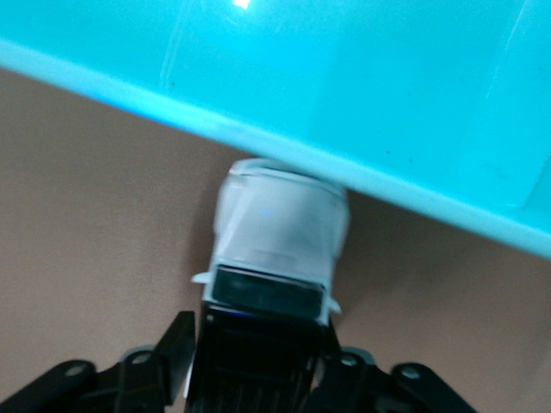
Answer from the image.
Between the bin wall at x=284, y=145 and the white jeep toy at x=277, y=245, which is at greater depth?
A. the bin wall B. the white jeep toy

A

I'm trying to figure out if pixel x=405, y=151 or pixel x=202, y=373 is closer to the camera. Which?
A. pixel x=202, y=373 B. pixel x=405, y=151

A

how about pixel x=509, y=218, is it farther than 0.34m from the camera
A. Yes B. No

B

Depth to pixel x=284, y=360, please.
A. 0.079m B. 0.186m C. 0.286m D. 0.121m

D

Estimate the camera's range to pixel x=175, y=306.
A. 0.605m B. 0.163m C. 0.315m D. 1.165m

B

